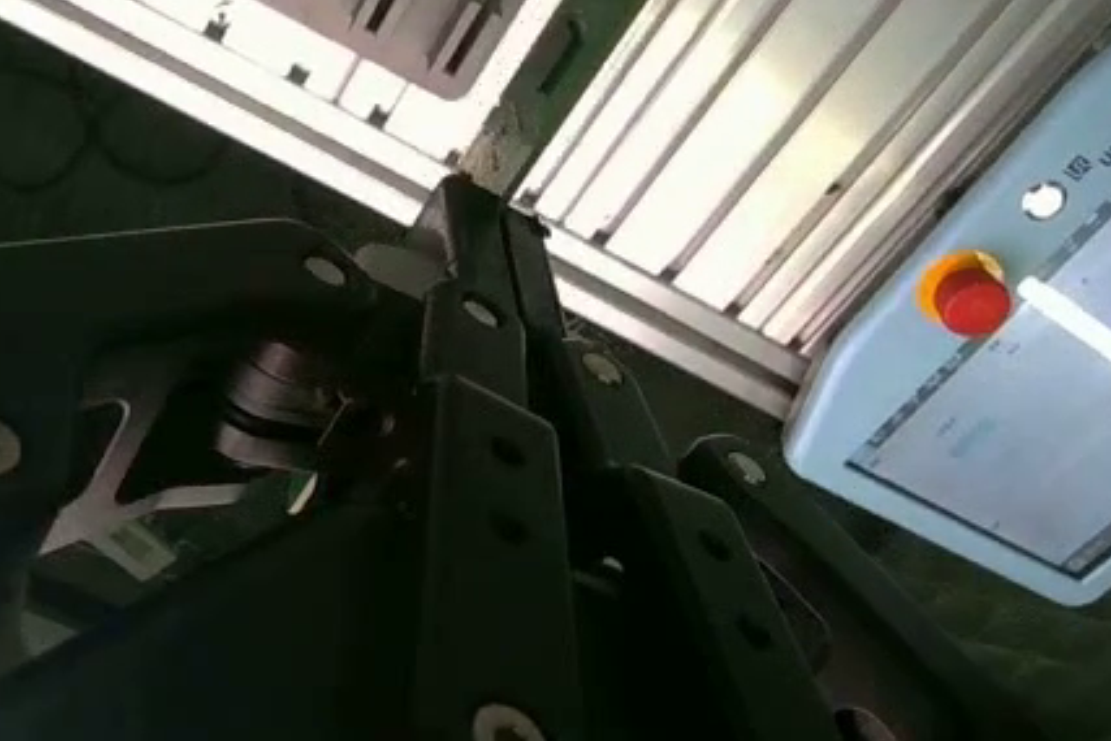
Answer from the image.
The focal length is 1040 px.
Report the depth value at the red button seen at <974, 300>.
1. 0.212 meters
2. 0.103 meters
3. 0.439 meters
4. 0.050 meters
3. 0.439 meters
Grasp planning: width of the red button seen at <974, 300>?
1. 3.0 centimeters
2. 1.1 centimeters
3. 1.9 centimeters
1. 3.0 centimeters
